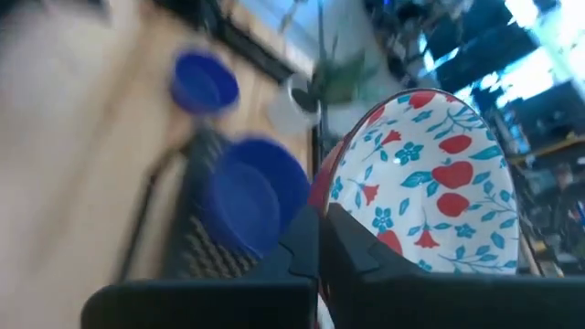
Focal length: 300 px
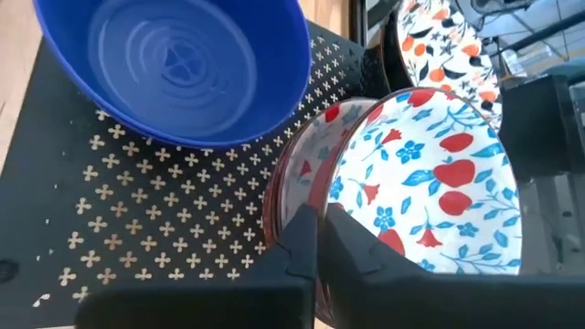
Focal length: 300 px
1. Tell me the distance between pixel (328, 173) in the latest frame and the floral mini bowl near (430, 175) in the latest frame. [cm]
9.1 cm
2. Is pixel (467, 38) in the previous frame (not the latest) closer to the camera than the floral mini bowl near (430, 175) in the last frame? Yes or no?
no
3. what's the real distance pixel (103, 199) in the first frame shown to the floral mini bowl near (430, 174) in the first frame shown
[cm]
35.4 cm
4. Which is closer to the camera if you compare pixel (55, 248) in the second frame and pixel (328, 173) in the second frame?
pixel (328, 173) in the second frame
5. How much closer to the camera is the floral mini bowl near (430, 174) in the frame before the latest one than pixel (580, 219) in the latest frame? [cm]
178.9 cm
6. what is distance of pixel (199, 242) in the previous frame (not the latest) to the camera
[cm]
26.5 cm
